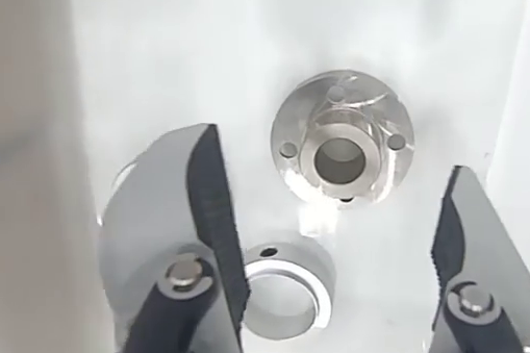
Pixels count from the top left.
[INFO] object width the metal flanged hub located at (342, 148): 55 millimetres
